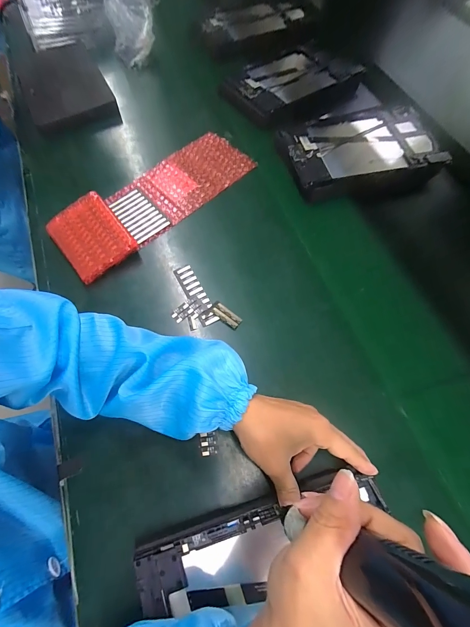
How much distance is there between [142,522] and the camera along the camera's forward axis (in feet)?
0.846

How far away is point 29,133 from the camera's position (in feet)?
1.715

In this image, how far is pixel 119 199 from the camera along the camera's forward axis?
0.452m

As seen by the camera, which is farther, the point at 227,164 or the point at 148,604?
the point at 227,164

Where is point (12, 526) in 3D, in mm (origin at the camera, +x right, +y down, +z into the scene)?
(-211, 203, 211)

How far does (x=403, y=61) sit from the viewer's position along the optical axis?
1.068m

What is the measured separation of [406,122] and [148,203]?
45.8 centimetres

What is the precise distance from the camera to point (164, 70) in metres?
0.629

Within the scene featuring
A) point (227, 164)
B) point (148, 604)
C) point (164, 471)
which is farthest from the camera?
point (227, 164)

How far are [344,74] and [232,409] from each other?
0.683m

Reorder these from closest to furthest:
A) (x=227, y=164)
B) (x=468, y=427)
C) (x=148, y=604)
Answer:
(x=148, y=604), (x=468, y=427), (x=227, y=164)

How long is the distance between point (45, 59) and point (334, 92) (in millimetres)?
604

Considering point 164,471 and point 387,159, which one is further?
point 387,159

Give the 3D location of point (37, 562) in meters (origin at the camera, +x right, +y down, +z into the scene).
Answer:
(-0.199, 0.251, 0.224)

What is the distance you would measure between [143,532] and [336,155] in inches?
23.67

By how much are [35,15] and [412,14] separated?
3.428 ft

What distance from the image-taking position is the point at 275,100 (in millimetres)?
571

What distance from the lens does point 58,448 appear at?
0.276m

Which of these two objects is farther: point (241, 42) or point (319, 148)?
point (241, 42)

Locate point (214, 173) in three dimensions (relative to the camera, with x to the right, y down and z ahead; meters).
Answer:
(-0.043, -0.223, 0.487)

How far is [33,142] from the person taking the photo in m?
0.523

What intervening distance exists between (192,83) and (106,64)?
189 millimetres

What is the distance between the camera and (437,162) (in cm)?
50.5
